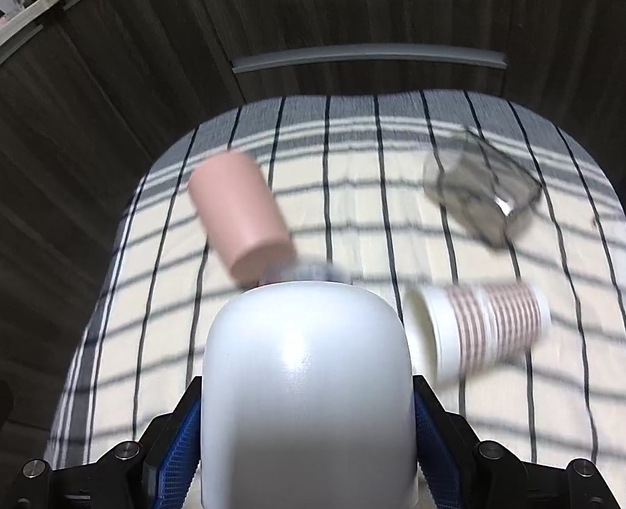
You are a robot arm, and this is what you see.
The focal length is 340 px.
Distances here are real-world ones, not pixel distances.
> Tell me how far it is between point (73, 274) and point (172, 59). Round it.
Close to 0.58 metres.
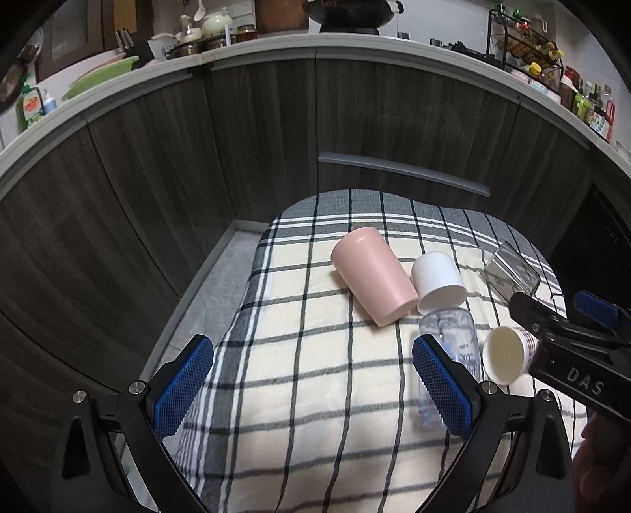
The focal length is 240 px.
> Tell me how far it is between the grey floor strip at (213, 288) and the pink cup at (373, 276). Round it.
Close to 0.81 metres.
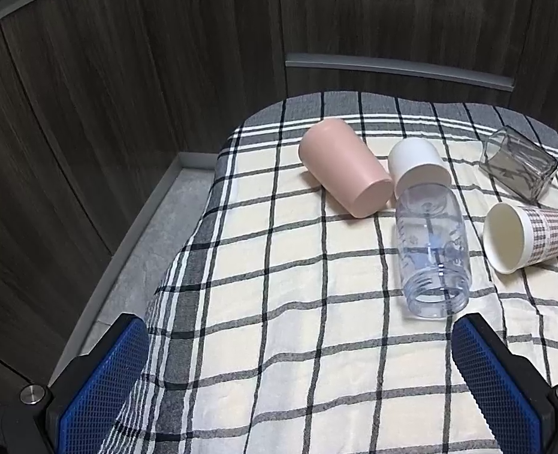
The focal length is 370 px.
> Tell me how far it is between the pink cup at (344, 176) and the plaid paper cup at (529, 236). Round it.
Close to 0.20 metres.
